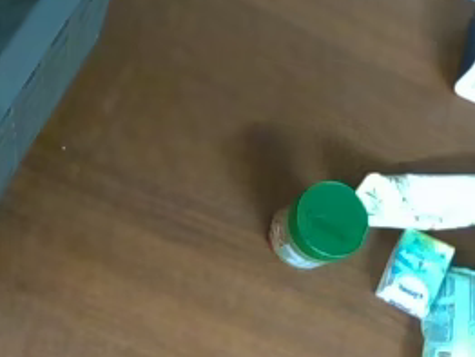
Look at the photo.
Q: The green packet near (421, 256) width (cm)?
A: 5.5 cm
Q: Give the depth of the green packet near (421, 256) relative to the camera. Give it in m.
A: 0.577 m
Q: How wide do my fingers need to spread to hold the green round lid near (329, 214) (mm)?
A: 68 mm
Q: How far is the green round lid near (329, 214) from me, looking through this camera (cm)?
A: 50.5 cm
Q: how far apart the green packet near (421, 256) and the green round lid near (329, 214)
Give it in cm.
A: 13.2 cm
